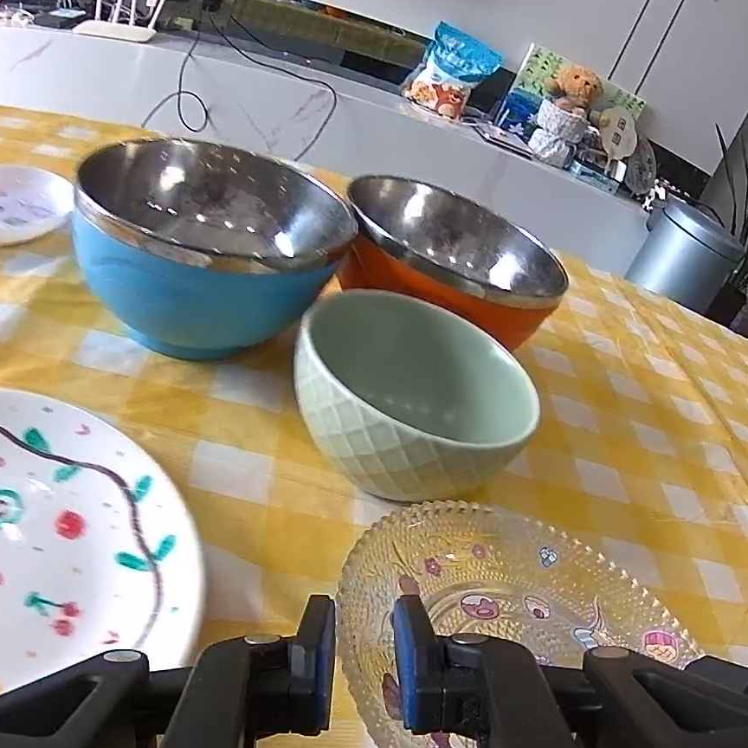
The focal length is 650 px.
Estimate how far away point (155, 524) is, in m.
0.194
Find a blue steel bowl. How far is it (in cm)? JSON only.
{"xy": [198, 218], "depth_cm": 28.3}
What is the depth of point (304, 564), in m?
0.220
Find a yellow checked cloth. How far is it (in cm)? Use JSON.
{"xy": [680, 448], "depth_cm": 38.9}
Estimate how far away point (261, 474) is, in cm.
24.2
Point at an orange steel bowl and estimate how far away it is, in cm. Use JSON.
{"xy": [478, 257], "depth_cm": 35.2}
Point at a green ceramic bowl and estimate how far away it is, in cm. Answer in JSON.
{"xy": [410, 398], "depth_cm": 28.2}
